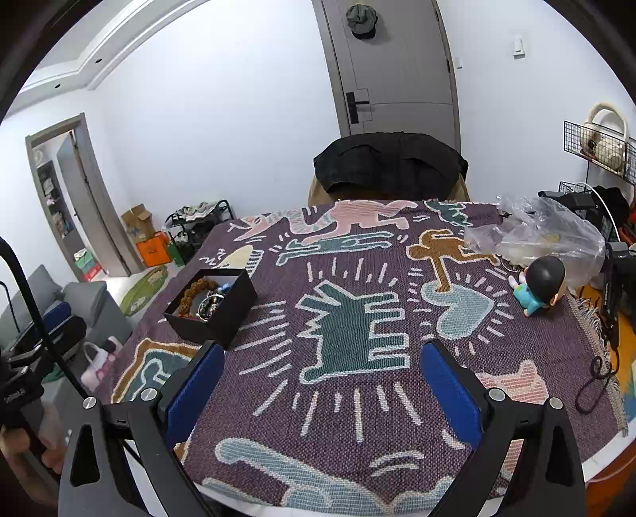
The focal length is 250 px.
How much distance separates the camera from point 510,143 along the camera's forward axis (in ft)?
2.621

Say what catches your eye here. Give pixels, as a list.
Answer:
- crumpled clear plastic bag [543,235]
- brown bead string [193,290]
- small dark-haired figurine [539,284]
- black open-top box [212,304]

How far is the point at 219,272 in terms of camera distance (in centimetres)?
38.4

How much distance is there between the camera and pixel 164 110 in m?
1.410

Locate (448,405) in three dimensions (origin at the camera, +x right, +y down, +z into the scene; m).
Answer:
(0.049, 0.051, 0.075)

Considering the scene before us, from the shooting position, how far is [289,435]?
208 millimetres

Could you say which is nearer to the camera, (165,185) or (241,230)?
(241,230)

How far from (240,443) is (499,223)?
61.4cm

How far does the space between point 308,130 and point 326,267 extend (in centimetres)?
148.8

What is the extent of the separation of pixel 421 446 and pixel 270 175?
1.900 meters

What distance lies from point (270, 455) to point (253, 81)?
1961mm

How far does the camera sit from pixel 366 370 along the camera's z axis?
0.256 meters

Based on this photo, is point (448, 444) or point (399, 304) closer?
point (448, 444)

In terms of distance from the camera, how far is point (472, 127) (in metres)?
1.136

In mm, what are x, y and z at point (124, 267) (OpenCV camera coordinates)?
(-2378, -81, 2245)

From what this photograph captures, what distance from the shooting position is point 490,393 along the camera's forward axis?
2.40 inches

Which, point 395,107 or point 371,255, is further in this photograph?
point 395,107

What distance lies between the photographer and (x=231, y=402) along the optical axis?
9.70 inches
